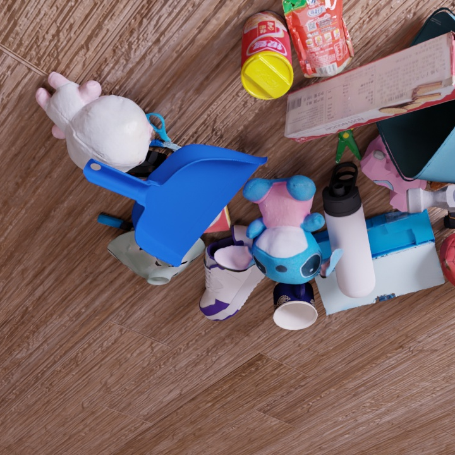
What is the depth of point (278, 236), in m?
0.926
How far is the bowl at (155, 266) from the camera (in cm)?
104.8
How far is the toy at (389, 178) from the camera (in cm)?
96.0
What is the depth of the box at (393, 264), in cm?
110.8
